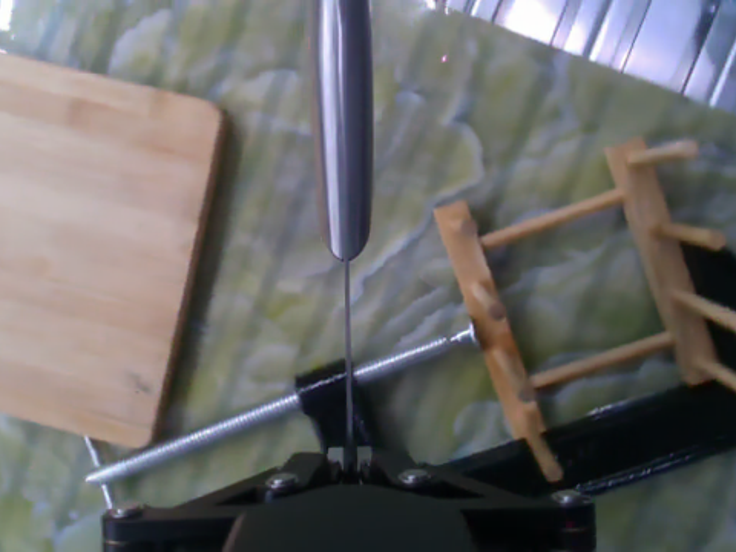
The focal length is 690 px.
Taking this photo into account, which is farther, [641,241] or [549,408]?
[549,408]

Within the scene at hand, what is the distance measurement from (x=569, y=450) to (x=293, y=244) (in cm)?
22.3

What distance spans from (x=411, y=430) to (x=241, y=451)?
118 mm

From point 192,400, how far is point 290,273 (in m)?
0.112

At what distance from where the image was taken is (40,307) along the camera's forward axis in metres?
0.465

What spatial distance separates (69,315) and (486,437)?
0.290 m

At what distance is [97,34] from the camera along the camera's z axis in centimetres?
46.6

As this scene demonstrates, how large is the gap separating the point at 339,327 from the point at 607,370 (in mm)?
177

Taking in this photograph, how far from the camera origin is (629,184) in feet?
1.385

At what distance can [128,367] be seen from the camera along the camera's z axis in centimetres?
46.4

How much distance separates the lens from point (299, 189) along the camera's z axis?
46.1cm

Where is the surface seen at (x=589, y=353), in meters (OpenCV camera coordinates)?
(0.143, 0.050, 0.450)

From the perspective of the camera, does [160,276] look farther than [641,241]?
Yes

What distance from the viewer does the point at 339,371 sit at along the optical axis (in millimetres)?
446

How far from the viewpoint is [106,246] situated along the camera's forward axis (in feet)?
1.502

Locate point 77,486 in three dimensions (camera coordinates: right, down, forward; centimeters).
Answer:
(-20.5, 14.9, 49.1)

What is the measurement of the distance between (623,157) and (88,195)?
34.1 cm

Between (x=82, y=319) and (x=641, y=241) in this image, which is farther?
(x=82, y=319)

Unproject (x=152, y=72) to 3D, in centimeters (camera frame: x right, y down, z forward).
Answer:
(-14.5, -13.7, 46.5)

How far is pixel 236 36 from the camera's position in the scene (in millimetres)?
458

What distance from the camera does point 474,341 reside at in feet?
1.422
